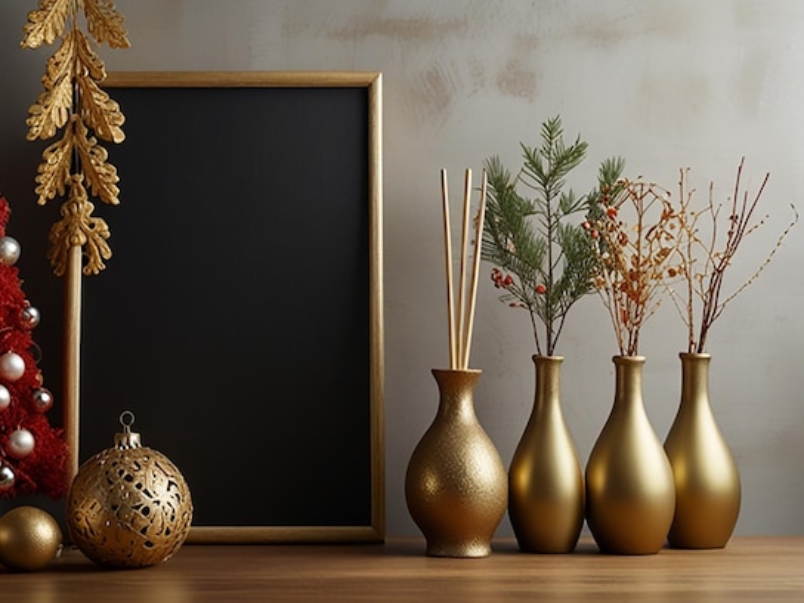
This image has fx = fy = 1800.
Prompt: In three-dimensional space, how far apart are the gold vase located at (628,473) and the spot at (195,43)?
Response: 0.57 m.

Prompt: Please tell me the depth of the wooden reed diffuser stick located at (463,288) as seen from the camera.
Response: 1.58 m.

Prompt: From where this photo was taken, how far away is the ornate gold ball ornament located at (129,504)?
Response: 1.47 m.

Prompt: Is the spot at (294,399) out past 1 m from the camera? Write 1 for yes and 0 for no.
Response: 1

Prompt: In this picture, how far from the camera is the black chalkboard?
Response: 1.65 m.

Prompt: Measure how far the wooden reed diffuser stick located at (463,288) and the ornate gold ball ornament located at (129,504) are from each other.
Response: 0.35 m.

